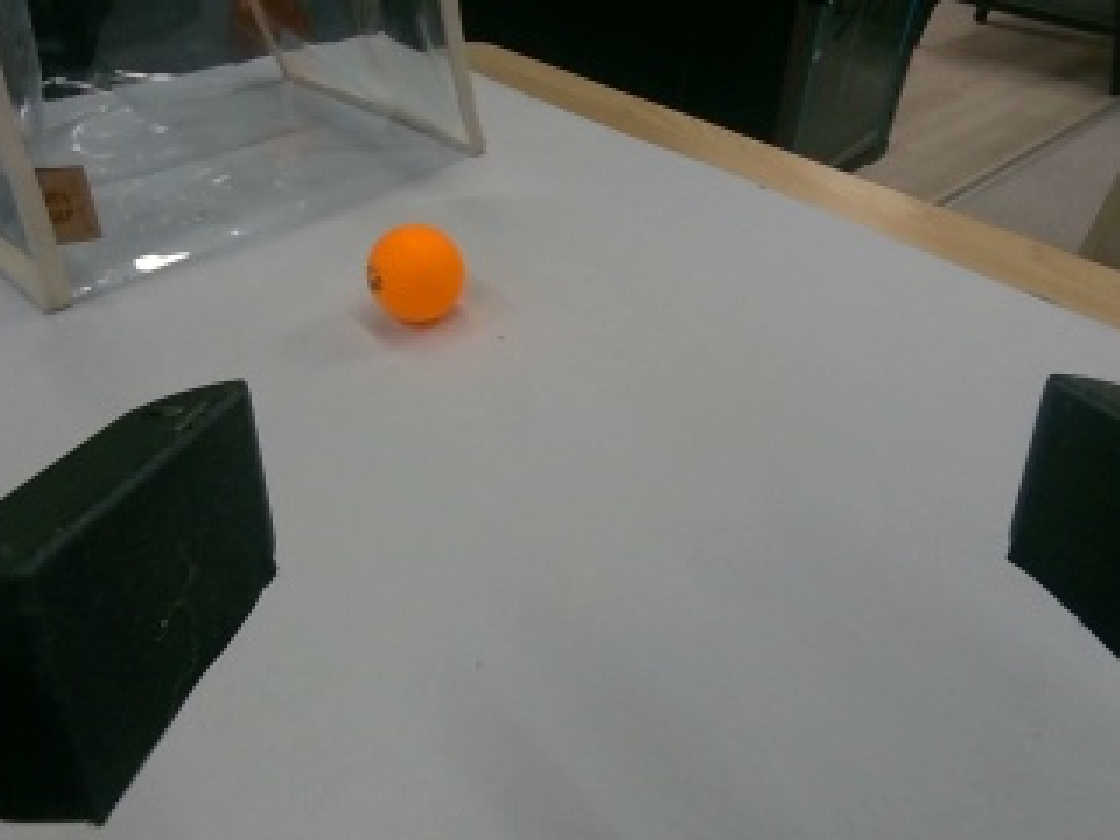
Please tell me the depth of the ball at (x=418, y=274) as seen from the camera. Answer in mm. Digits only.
306

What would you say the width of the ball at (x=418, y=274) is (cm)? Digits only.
3.8

